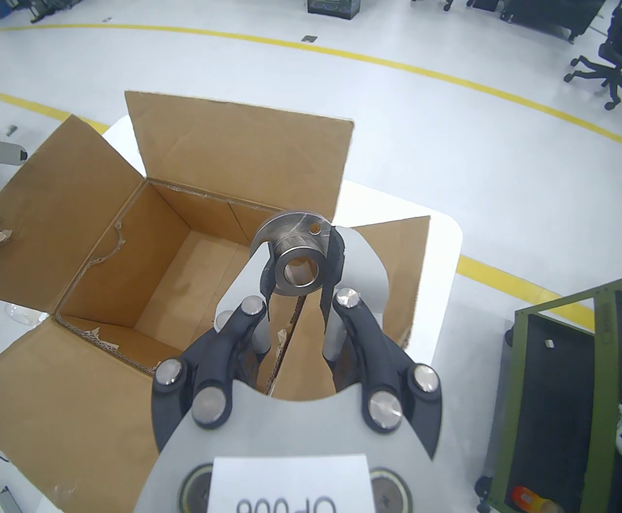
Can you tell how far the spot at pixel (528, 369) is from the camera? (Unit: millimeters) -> It's about 737 mm away.
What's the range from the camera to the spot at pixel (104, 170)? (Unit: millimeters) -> Maybe 309 mm.
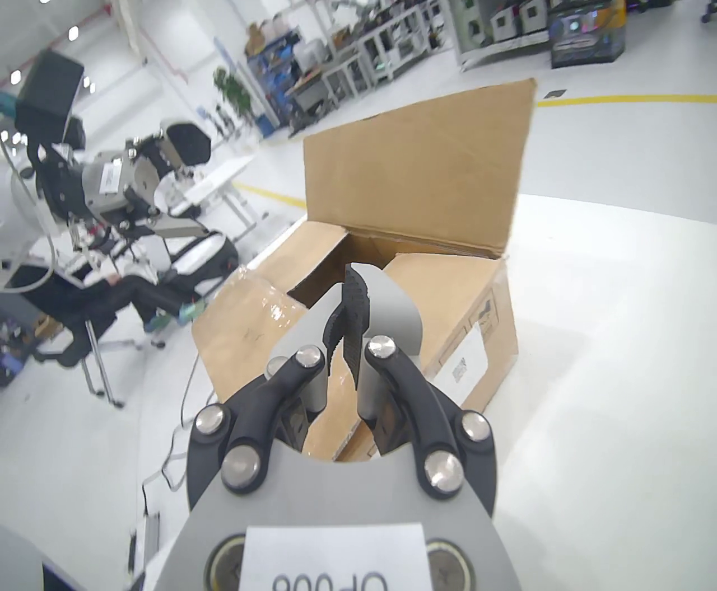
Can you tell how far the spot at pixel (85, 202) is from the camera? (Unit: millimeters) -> It's about 240 mm away.
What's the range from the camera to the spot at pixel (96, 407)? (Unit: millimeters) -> Maybe 1873 mm.
